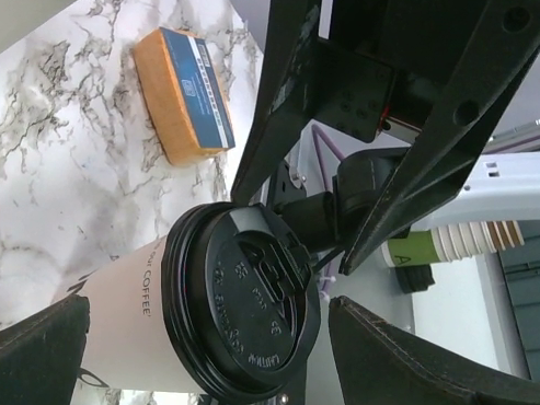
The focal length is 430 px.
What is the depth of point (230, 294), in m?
0.17
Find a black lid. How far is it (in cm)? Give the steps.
Position in the image: (240, 294)
Edges: (233, 205), (248, 402)
Size in pixels = √((248 - 233)² + (402 - 205)²) = 198 px
True size ≈ 8.1 cm
Distance from the camera = focal length × true size / size in pixels = 430 × 8.1 / 198 = 17.6 cm
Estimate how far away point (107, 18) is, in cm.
33.6
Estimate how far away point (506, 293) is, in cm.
219.6
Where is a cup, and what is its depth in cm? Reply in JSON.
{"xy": [208, 309], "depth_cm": 15.8}
